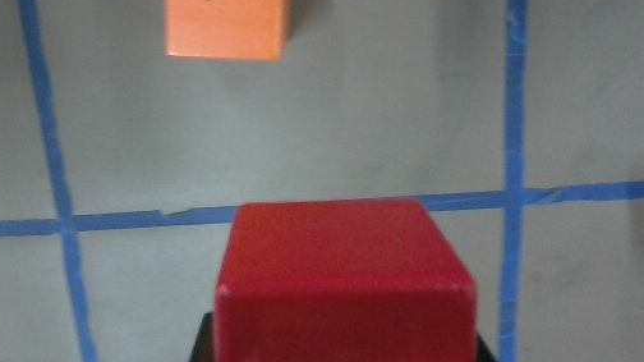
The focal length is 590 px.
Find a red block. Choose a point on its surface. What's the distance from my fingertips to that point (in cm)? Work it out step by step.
Where the fingertips would meet: pixel (332, 342), depth ≈ 16.0 cm
Red block: pixel (344, 326), depth ≈ 11.7 cm
Forward = object depth - fingertip depth = 11.7 - 16.0 = -4.3 cm
Right of the fingertips ≈ -0.1 cm
Down from the fingertips ≈ -1.8 cm
Straight-line distance = sqrt(forward^2 + right^2 + down^2) = sqrt((-4.3)^2 + (-0.1)^2 + (-1.8)^2) = 4.7 cm
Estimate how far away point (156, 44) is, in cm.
30.3
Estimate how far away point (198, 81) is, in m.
0.307
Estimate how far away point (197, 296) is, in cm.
34.2
